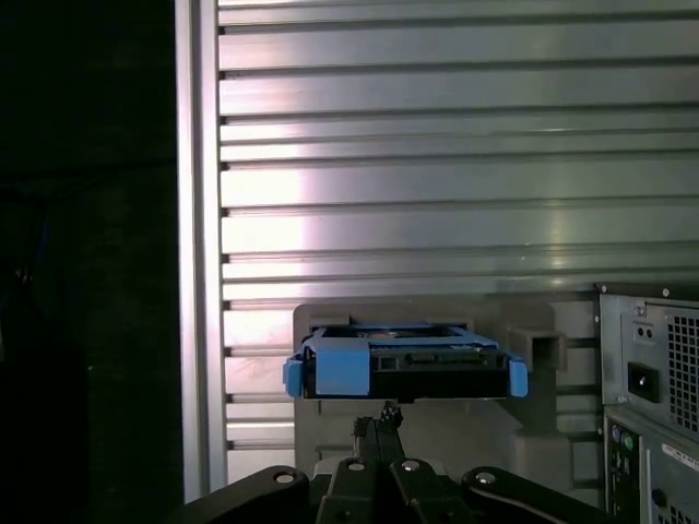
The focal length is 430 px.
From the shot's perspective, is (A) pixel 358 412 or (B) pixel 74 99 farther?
(B) pixel 74 99

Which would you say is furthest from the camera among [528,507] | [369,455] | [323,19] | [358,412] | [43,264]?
[43,264]

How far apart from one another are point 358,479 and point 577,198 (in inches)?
13.50

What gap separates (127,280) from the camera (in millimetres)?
1172

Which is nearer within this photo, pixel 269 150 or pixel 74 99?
pixel 269 150

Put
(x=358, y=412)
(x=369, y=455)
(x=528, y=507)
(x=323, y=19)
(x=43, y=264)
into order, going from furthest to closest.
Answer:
1. (x=43, y=264)
2. (x=323, y=19)
3. (x=358, y=412)
4. (x=369, y=455)
5. (x=528, y=507)

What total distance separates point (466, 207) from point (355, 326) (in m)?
0.138

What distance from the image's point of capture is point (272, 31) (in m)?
0.371

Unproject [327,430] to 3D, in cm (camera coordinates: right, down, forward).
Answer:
(-1.9, 13.5, 35.4)

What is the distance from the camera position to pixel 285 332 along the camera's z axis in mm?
366

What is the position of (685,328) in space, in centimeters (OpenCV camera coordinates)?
(22.2, 4.1, 28.3)

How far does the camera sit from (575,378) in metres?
0.362

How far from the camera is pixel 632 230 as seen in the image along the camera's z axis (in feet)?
1.194

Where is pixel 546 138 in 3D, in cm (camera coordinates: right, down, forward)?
(16.8, -11.0, 36.5)

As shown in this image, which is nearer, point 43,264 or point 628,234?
point 628,234

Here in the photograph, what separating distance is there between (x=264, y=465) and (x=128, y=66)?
1219 millimetres

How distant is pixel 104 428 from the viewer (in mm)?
1164

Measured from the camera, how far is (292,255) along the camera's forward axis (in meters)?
0.370

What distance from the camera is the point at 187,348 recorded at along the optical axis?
366 mm

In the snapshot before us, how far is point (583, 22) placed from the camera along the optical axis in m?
0.365

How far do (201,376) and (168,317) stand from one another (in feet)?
2.869

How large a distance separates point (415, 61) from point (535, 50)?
4.06 inches

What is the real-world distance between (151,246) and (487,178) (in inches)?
40.85
